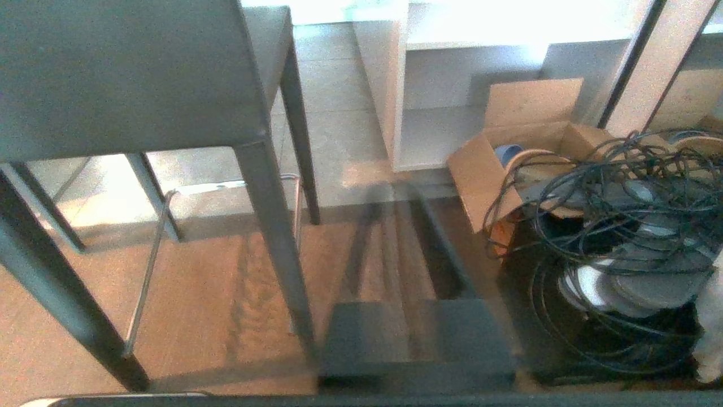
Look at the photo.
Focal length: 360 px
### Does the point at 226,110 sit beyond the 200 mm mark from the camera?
yes

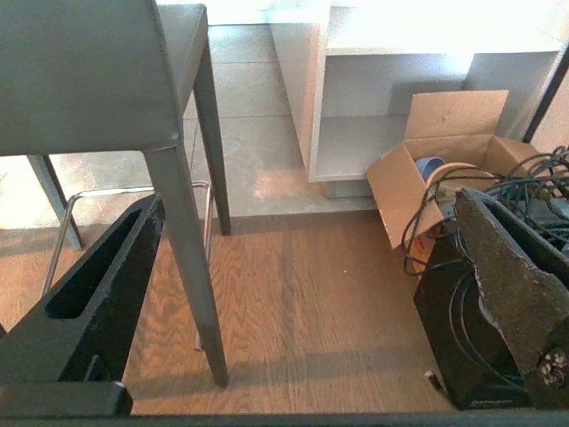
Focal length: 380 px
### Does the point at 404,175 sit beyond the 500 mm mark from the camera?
yes

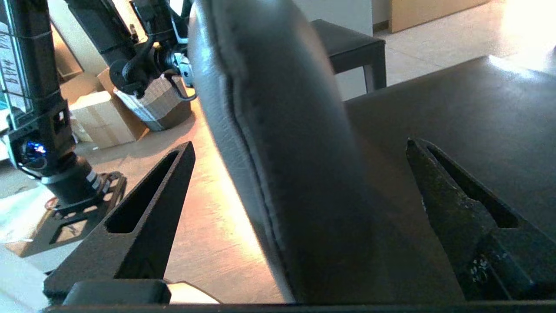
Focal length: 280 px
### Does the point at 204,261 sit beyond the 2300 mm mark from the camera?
no

